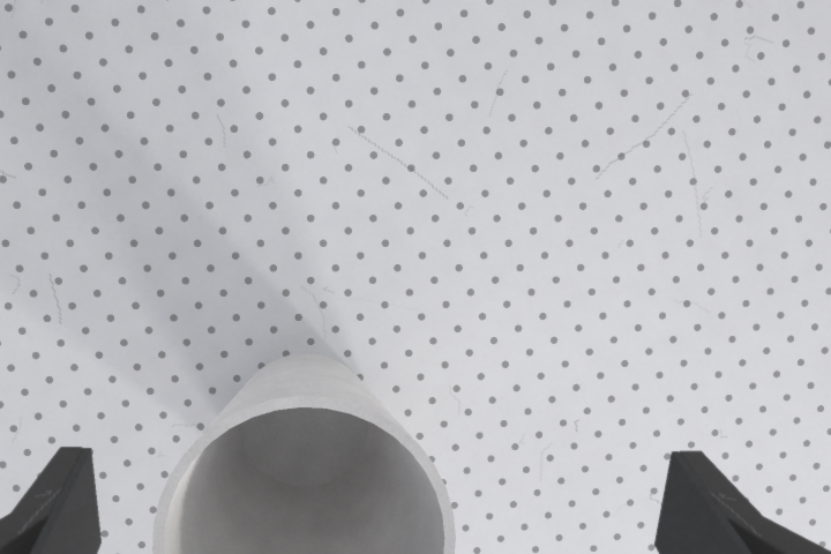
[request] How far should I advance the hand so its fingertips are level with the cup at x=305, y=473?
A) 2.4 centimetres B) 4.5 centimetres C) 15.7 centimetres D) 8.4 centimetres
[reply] C
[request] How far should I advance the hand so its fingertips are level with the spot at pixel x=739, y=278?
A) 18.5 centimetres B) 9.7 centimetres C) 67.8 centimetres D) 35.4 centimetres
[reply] A
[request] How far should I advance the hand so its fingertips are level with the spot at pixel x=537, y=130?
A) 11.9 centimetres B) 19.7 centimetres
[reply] B
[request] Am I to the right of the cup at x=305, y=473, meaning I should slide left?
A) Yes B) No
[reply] A
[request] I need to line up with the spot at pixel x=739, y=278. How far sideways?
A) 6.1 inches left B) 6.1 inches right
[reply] B
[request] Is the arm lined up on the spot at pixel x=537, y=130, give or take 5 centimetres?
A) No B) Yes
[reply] A
